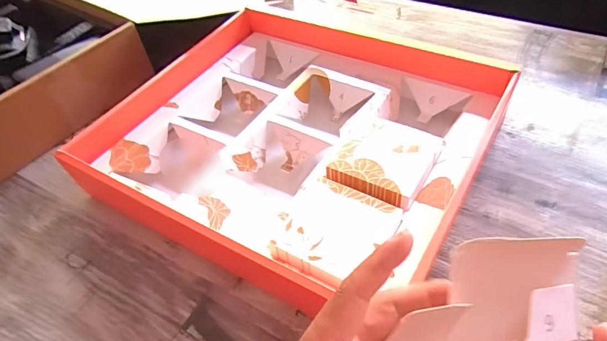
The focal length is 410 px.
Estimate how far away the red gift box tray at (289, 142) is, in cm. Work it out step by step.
Edges: (105, 112), (427, 273)
Actual span: about 39.7 cm
Span in pixels = sqrt((427 - 105)^2 + (273 - 112)^2) = 360 px
Distance = focal length * actual span / span in pixels = 410 * 39.7 / 360 = 45.2 cm
